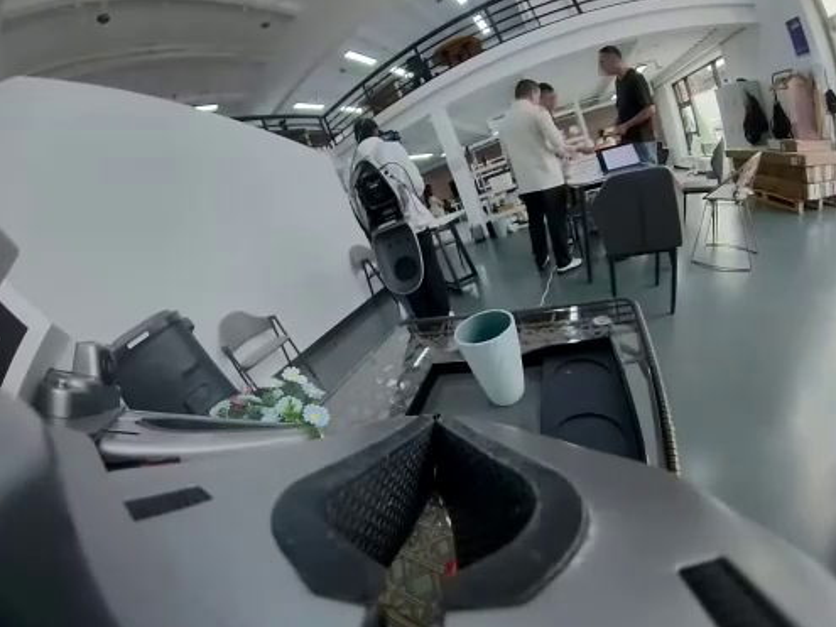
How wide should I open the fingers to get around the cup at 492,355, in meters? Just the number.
0.067
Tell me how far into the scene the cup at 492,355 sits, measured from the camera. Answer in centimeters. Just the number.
29.1
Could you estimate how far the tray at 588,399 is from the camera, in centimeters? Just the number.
26.2
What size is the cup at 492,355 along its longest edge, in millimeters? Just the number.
133
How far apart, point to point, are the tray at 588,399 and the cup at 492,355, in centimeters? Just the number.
12.9
